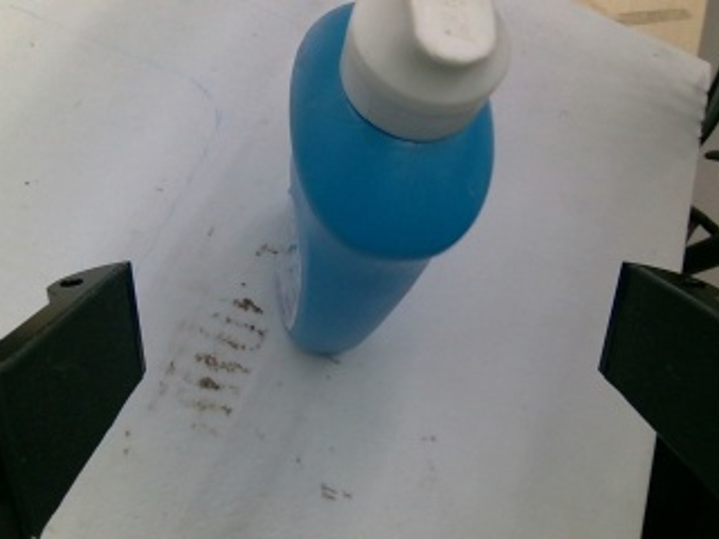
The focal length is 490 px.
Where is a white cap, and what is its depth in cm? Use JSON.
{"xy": [425, 57], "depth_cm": 8.3}
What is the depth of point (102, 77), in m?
0.295
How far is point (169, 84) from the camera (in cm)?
29.9
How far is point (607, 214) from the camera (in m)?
0.313
